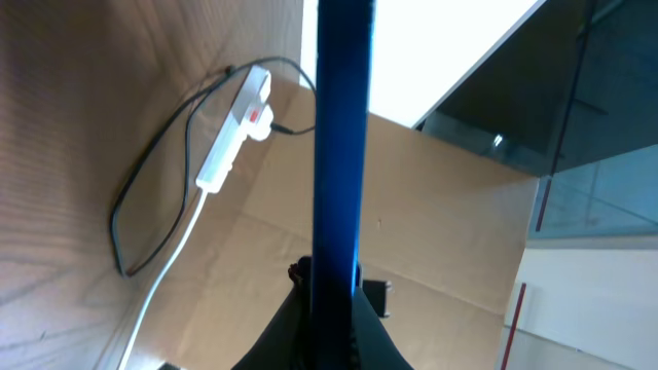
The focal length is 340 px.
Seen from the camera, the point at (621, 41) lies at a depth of 193 cm.
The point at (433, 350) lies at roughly 90 cm from the camera.
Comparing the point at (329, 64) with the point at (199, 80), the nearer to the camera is the point at (329, 64).
